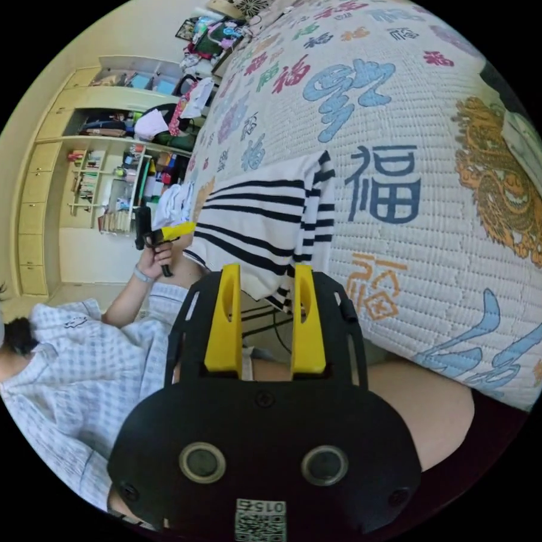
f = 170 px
Q: What depth does the camera see the bed at (399,228) at?
A: About 12.9 centimetres from the camera.
Q: How far away does the spot at (241,162) sit from the point where this was shot?
A: I'd say 34.4 centimetres.
Q: how about the spot at (400,241), is it farther than 20 centimetres from the camera
Return a boolean.
A: false
